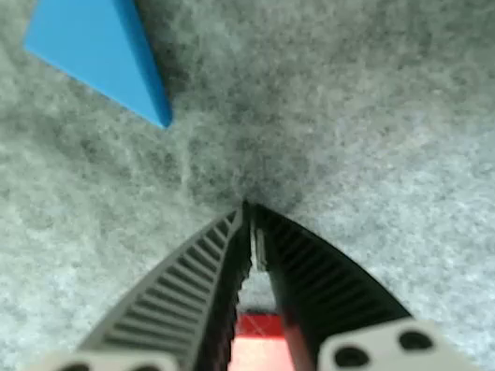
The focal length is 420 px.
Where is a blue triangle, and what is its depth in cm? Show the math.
Pixel: (98, 29)
Edges: (36, 56), (141, 20)
Apparent span = √((141 − 36)² + (56 − 20)²) = 111 px
Physical span ≈ 2.3 cm
Depth = focal length × physical span / apparent span = 420 × 2.3 / 111 = 8.7 cm
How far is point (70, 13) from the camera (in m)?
0.09
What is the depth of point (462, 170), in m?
0.10
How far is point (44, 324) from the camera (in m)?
0.15
